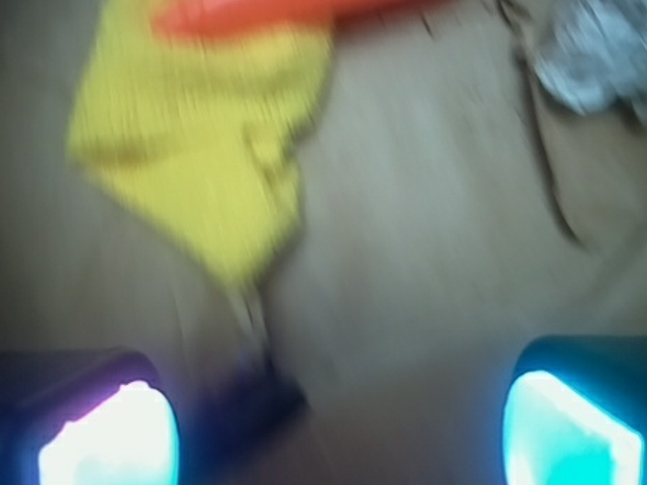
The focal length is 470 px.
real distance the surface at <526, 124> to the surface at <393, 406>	4 inches.
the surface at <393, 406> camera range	5 inches.
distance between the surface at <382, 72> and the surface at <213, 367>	4 inches.
